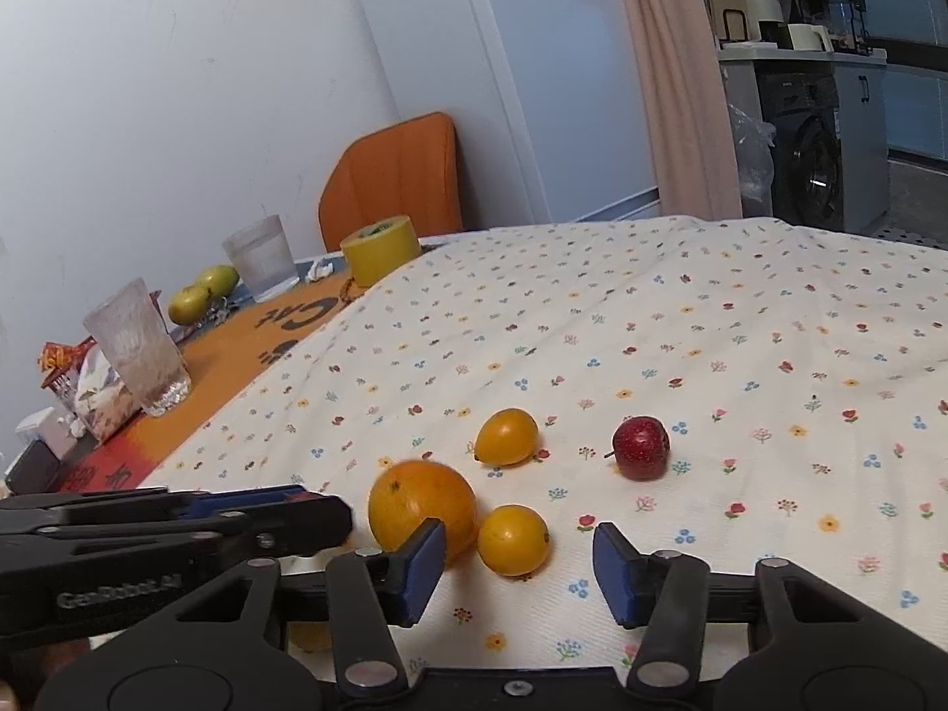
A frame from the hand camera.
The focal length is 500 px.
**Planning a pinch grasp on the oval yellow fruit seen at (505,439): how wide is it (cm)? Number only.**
2.7

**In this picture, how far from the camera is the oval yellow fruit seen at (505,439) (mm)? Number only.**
214

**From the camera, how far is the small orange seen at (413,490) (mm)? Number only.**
172

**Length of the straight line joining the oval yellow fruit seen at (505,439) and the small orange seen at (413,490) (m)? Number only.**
0.055

